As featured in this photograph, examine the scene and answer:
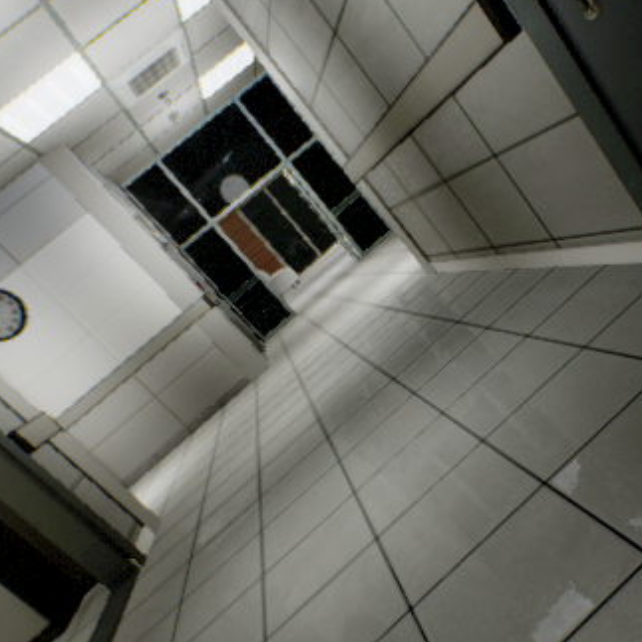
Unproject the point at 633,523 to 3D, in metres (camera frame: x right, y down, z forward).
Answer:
(0.69, 0.45, 1.26)

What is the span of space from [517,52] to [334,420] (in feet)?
7.44

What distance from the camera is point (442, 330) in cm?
374

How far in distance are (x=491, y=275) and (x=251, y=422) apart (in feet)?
9.09

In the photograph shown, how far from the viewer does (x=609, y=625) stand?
43.0 inches

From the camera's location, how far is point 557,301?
9.01 feet

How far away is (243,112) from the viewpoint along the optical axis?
36.8 feet

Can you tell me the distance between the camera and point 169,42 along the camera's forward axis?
736cm

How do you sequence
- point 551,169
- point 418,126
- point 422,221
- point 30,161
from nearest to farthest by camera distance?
point 551,169 → point 418,126 → point 422,221 → point 30,161

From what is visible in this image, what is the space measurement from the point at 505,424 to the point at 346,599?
30.9 inches

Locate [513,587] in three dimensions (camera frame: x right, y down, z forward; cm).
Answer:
(46, 63, 139)

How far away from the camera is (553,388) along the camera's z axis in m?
2.08

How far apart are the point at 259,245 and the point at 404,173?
20243 mm

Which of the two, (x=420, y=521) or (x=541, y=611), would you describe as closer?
(x=541, y=611)

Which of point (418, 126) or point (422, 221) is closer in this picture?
point (418, 126)

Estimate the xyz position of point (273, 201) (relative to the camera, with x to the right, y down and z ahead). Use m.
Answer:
(-1.48, -4.20, 24.45)

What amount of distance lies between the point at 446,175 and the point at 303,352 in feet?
12.2

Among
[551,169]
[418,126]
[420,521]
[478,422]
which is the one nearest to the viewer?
[420,521]

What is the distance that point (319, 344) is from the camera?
678cm

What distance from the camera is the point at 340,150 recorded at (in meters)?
5.27

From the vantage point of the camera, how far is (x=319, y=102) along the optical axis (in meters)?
4.95

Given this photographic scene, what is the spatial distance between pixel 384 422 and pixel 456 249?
6.15ft

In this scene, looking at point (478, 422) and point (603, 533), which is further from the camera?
point (478, 422)
